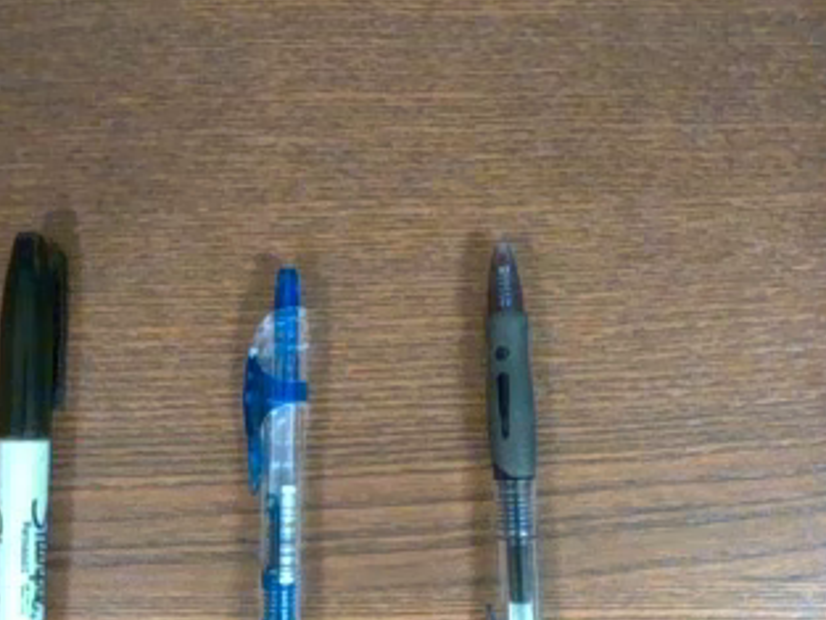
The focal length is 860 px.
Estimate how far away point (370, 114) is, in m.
0.218
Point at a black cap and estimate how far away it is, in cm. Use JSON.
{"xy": [35, 283], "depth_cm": 20.7}
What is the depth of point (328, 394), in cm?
21.7
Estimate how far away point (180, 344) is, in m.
0.217
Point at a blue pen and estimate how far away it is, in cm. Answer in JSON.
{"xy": [275, 368], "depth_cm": 20.8}
